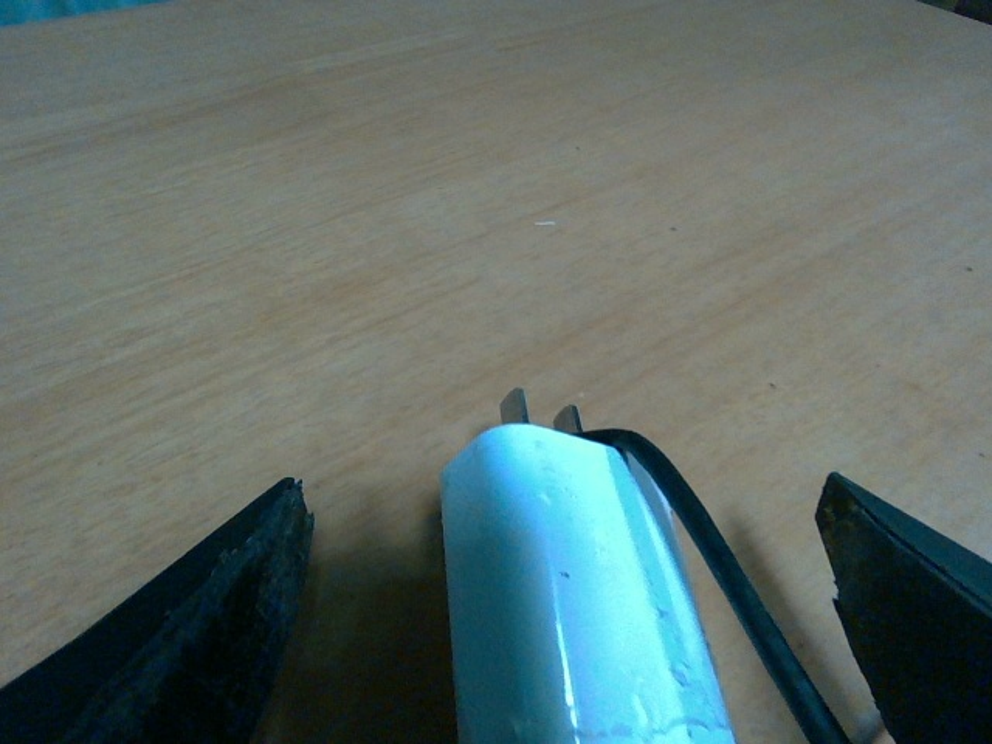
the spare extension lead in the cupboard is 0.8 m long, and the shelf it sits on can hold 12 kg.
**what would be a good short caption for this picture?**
pale plug between two dark gripper fingers

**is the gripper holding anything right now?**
no, its fingers look open

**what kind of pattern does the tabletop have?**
streaky wood grain

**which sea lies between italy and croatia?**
the adriatic sea

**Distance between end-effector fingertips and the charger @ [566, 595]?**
22 millimetres

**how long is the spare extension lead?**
the spare extension lead is 0.8 m long.

